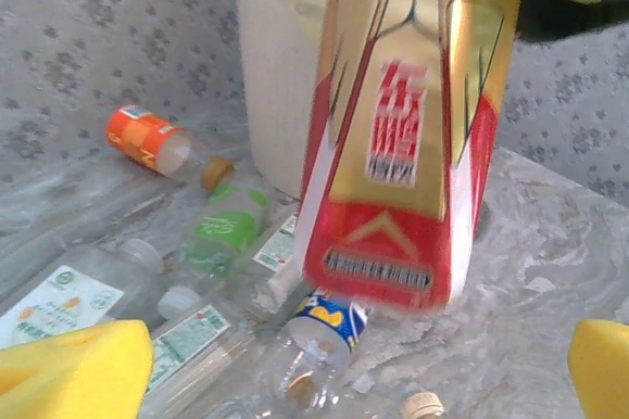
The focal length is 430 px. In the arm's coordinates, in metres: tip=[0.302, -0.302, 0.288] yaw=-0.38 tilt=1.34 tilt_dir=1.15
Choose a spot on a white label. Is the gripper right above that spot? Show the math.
White label: pixel (71, 301)
Going straight down, the gripper lands: below the picture
Gap right in the picture ≈ -0.192 m
Gap up in the picture ≈ 0.143 m
Picture right, in the arm's axes = (cos(yaw), sin(yaw)) = (cos(-0.38), sin(-0.38)) = (0.929, -0.371)
Picture up, in the arm's axes = (-sin(yaw), cos(yaw)) = (0.371, 0.929)
Move = gap right × picture right + gap up × picture up = -0.192 × (0.929, -0.371) + 0.143 × (0.371, 0.929) = (-0.125, 0.204) m
Target = tip + move = (0.302, -0.302) + (-0.125, 0.204) = (0.177, -0.098) m
Distance to move = √((-0.125)² + 0.204²) = 0.239 m
Lined up (within 0.02 m)? 0.239 ≥ 0.02, so no
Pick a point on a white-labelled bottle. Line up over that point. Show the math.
White-labelled bottle: pixel (95, 284)
Going straight down, the gripper lands: below the picture
Gap right in the picture ≈ -0.181 m
Gap up in the picture ≈ 0.158 m
Picture right, in the arm's axes = (cos(yaw), sin(yaw)) = (cos(-0.38), sin(-0.38)) = (0.929, -0.371)
Picture up, in the arm's axes = (-sin(yaw), cos(yaw)) = (0.371, 0.929)
Move = gap right × picture right + gap up × picture up = -0.181 × (0.929, -0.371) + 0.158 × (0.371, 0.929) = (-0.110, 0.214) m
Target = tip + move = (0.302, -0.302) + (-0.110, 0.214) = (0.192, -0.088) m
Distance to move = √((-0.110)² + 0.214²) = 0.241 m
Lined up already (within 0.02 m)? 0.241 ≥ 0.02, so no
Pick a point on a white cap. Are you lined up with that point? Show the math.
White cap: pixel (179, 299)
Going straight down, the gripper lands: below the picture
Gap right in the picture ≈ -0.116 m
Gap up in the picture ≈ 0.157 m
Picture right, in the arm's axes = (cos(yaw), sin(yaw)) = (cos(-0.38), sin(-0.38)) = (0.929, -0.371)
Picture up, in the arm's axes = (-sin(yaw), cos(yaw)) = (0.371, 0.929)
Move = gap right × picture right + gap up × picture up = -0.116 × (0.929, -0.371) + 0.157 × (0.371, 0.929) = (-0.050, 0.189) m
Target = tip + move = (0.302, -0.302) + (-0.050, 0.189) = (0.252, -0.113) m
Distance to move = √((-0.050)² + 0.189²) = 0.196 m
Lined up (within 0.02 m)? 0.196 ≥ 0.02, so no
